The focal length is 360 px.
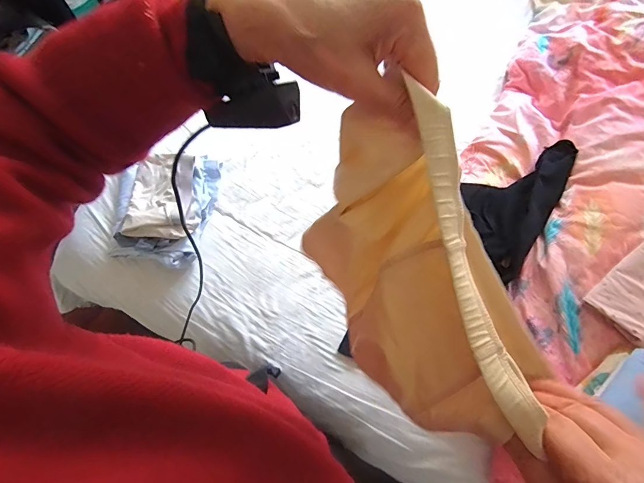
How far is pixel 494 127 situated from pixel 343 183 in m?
0.853

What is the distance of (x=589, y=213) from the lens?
2.577ft

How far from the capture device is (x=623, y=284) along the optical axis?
2.323ft

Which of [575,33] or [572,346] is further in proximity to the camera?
[575,33]

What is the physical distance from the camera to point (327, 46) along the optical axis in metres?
0.201

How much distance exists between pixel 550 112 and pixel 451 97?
0.805 feet

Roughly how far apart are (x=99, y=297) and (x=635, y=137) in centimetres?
140.9

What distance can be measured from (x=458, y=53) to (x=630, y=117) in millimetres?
483

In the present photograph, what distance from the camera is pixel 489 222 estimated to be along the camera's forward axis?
2.724 feet

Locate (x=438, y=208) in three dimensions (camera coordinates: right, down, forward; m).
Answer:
(0.066, -0.019, 0.213)

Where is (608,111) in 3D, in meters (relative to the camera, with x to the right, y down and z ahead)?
(0.644, -0.293, 0.855)

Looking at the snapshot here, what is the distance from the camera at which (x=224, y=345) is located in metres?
0.808

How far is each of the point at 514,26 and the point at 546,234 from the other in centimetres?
72.7

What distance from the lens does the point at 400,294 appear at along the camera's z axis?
26.1 centimetres

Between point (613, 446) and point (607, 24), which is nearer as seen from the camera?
point (613, 446)

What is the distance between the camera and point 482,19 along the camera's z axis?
115.2 cm

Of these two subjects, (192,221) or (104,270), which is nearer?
(192,221)

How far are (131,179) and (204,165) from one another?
176 mm

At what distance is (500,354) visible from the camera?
0.714 ft

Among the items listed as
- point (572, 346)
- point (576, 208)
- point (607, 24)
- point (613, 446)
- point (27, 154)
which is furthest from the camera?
point (607, 24)

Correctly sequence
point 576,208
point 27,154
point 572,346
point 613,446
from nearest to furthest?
point 613,446, point 27,154, point 572,346, point 576,208

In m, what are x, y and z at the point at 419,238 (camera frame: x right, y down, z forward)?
(0.064, -0.002, 0.246)

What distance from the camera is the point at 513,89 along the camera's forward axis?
3.338 feet
